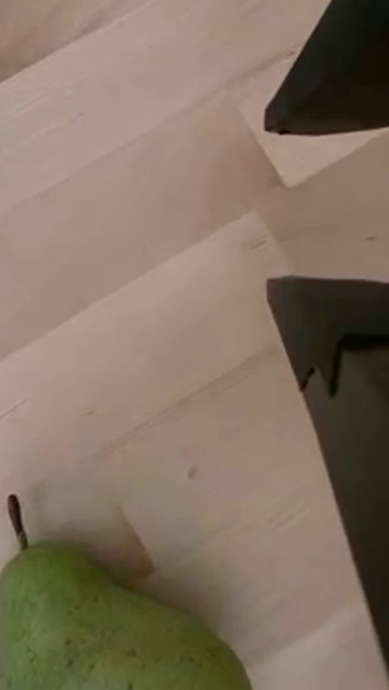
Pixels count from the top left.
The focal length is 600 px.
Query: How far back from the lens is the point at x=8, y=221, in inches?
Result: 8.6
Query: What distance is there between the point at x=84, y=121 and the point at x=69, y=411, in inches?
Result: 4.3
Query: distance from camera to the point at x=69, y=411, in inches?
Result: 8.7
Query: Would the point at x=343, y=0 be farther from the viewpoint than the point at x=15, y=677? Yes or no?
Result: No
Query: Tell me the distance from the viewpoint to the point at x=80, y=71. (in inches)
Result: 8.6
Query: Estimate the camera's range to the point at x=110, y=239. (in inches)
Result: 8.6
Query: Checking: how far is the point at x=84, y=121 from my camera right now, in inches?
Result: 8.6
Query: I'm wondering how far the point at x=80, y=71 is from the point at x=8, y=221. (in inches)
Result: 2.5
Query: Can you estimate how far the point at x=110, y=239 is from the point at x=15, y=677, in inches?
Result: 5.5
